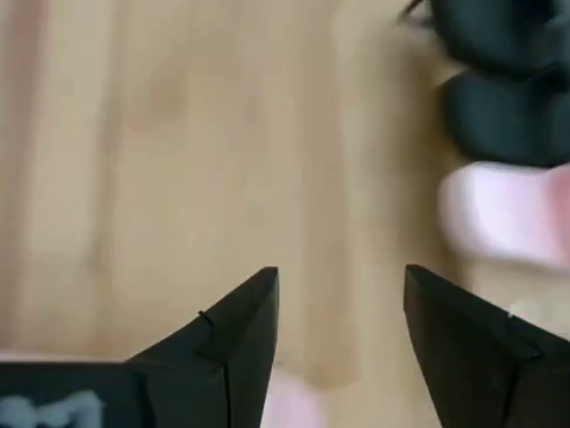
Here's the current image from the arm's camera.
Operator: Estimate the distance between the camera and the surface at <305, 342>. (Unit: centimeters)
Robot: 29.7
Operator: Estimate the distance between the camera and the surface at <204, 222>. (Unit: centimeters)
Robot: 28.8
Operator: Estimate the distance between the camera and the surface at <253, 237>. (Unit: centimeters)
Robot: 30.0
Operator: Estimate the distance between the camera and the surface at <82, 86>. (Unit: centimeters)
Robot: 27.5
Operator: Estimate the distance between the camera and the surface at <251, 338>. (Unit: centimeters)
Robot: 7.1
Operator: Estimate the distance between the camera and the surface at <425, 106>. (Unit: centimeters)
Robot: 41.4
Operator: Depth of the surface at <517, 344> from the viewer, in centimeters?
Robot: 6.1
